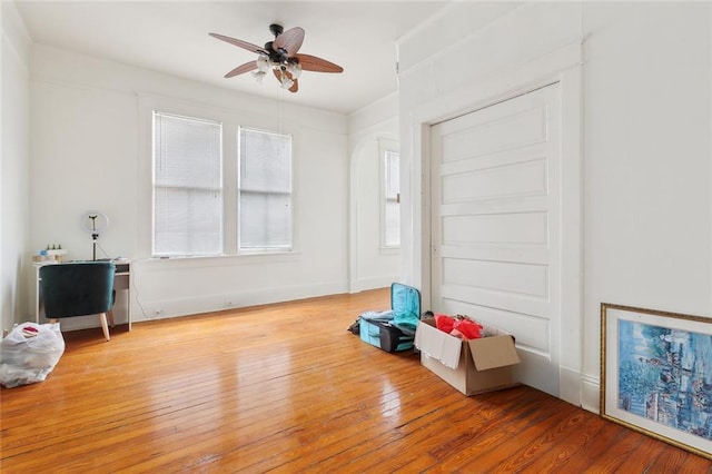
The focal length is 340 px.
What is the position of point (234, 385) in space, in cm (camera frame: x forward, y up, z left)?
(245, -106, 87)

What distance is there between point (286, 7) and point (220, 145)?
2276 mm

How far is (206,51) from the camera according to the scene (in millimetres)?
3744

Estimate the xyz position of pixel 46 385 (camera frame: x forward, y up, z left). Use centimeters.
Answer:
(244, -106, 221)

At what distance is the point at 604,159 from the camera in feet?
6.56

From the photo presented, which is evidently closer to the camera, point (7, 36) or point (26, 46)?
point (7, 36)

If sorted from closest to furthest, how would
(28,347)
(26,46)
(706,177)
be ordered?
(706,177)
(28,347)
(26,46)

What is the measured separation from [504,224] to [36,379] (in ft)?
11.8

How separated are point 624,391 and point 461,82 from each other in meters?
2.41

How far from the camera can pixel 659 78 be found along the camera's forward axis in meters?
1.79

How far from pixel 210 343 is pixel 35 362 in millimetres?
1269

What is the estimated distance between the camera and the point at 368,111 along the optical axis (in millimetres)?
5496

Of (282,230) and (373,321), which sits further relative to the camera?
(282,230)

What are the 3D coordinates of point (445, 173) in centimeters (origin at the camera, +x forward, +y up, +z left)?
(305, 57, -80)

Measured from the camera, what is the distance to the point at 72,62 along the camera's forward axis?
3.79 metres

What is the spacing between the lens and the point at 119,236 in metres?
4.07

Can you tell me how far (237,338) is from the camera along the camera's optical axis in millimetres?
3496

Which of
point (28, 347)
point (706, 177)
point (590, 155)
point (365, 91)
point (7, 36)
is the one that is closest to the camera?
point (706, 177)

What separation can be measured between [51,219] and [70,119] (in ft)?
3.70

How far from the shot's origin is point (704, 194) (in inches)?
65.2

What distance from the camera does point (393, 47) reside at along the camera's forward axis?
3680 millimetres

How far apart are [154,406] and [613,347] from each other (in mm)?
2784

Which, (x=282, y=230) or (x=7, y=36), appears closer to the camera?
(x=7, y=36)
